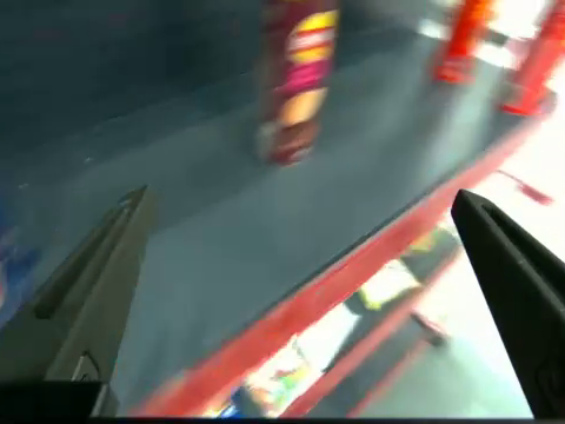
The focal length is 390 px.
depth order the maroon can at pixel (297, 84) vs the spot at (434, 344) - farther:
the spot at (434, 344)
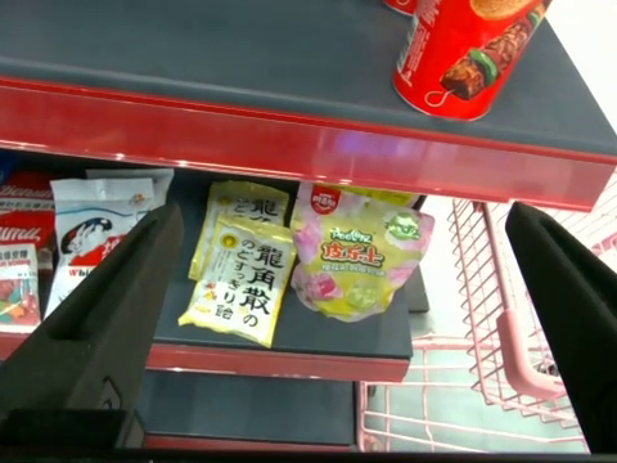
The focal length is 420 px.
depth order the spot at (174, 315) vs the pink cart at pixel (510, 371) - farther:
the spot at (174, 315)
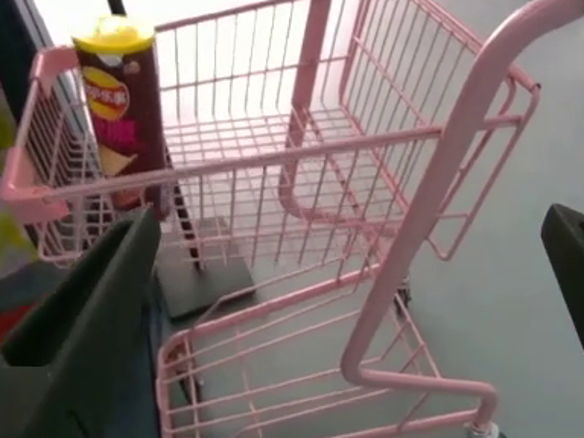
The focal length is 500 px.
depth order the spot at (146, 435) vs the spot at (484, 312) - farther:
the spot at (484, 312)
